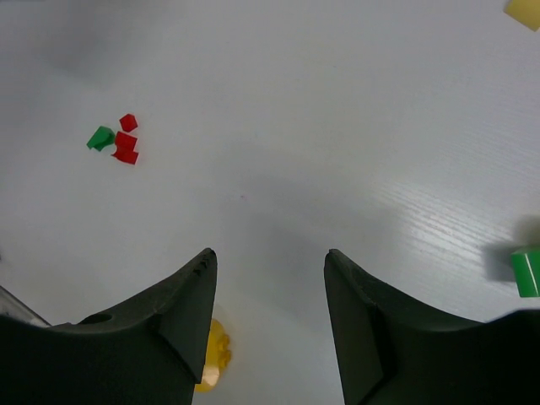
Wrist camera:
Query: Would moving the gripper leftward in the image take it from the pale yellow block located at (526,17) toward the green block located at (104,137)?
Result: yes
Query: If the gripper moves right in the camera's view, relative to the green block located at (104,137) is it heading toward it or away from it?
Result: away from it
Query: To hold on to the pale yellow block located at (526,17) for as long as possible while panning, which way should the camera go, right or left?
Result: right
